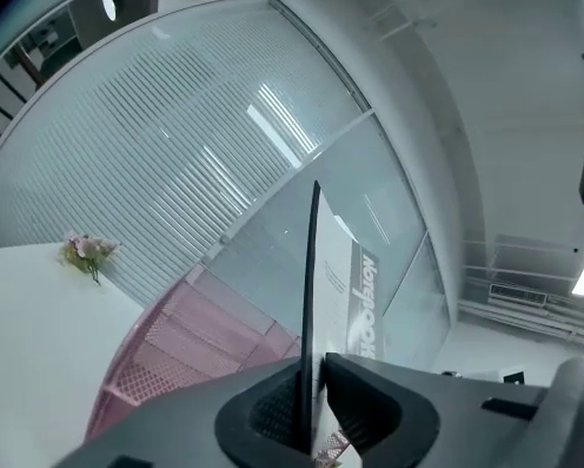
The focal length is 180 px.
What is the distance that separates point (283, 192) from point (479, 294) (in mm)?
2745

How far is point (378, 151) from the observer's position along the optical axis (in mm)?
995

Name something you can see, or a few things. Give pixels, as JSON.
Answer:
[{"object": "cover", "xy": [344, 302]}]

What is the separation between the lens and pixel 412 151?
1.13m

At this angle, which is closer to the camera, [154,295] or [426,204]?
[154,295]

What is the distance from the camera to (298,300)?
2.482 ft

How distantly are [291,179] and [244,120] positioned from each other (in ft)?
1.00

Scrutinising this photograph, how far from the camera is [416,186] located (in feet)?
3.67

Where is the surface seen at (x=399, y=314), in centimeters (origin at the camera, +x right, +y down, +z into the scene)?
(79.4, 58.1, 107.8)

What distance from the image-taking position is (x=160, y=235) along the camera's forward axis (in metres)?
0.54

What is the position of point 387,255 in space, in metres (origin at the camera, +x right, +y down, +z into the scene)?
(0.605, 0.123, 1.017)

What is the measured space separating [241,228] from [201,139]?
1.173ft

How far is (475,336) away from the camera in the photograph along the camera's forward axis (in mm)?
1275

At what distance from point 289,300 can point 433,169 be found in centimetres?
163.7

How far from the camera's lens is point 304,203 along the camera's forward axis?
78.2 cm

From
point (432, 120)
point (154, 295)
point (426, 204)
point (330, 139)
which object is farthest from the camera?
point (432, 120)

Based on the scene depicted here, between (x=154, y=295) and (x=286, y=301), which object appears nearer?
(x=154, y=295)

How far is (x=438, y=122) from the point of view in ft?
4.31
